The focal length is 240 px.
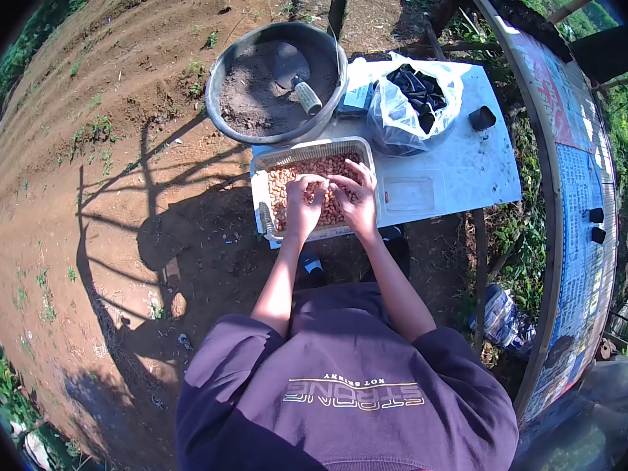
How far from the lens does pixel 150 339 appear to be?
1206 mm

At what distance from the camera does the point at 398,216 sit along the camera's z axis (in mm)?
608

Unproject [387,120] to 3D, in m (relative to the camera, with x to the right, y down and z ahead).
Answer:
(0.149, -0.236, 0.439)

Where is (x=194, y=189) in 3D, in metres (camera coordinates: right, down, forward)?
(-0.630, -0.244, 1.151)

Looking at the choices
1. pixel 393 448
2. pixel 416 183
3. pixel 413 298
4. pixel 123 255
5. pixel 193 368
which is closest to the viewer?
pixel 393 448

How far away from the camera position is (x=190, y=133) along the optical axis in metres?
1.251

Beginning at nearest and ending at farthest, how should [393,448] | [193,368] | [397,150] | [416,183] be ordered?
[393,448], [193,368], [397,150], [416,183]

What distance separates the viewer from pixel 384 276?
430 mm

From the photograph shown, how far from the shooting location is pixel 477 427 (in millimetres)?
146

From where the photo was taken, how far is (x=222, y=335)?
318mm

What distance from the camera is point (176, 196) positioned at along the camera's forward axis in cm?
114.5

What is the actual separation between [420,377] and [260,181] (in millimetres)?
524

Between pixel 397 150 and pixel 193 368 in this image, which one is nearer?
pixel 193 368

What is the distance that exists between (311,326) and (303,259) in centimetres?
92.4

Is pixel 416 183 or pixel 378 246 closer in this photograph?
pixel 378 246

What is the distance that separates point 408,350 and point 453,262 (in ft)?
3.787

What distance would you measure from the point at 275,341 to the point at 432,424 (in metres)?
0.257

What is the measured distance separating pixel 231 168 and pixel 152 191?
47.6 centimetres

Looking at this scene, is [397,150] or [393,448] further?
[397,150]

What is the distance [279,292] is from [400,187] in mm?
409

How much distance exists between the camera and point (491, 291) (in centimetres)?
109.0

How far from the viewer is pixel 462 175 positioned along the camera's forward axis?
57.8cm

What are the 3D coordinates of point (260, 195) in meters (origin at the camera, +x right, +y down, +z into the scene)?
(-0.130, -0.099, 0.576)
